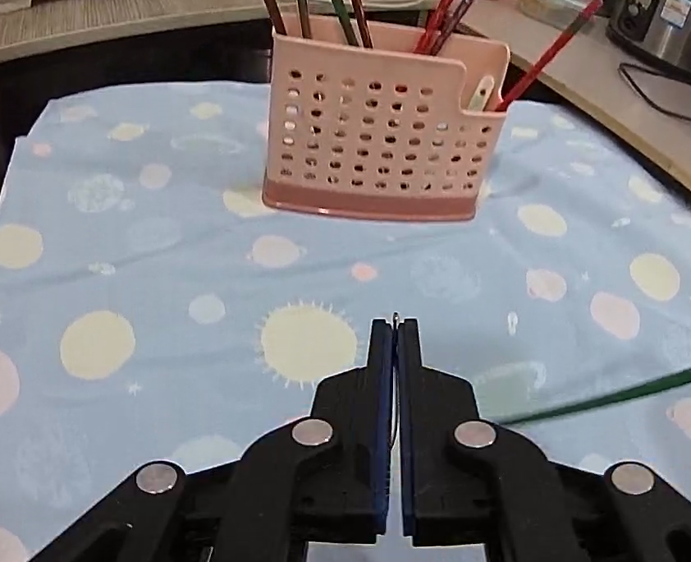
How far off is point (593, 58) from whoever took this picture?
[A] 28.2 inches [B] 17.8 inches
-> [A]
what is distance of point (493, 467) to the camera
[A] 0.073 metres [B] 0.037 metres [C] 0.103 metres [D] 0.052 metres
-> [A]
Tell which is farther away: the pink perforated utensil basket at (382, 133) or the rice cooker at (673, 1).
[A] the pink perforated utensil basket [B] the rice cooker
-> [B]
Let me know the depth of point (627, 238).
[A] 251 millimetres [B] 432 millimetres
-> [B]
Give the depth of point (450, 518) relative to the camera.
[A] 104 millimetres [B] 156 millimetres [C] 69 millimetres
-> [C]
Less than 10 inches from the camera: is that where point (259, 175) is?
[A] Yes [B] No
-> [B]
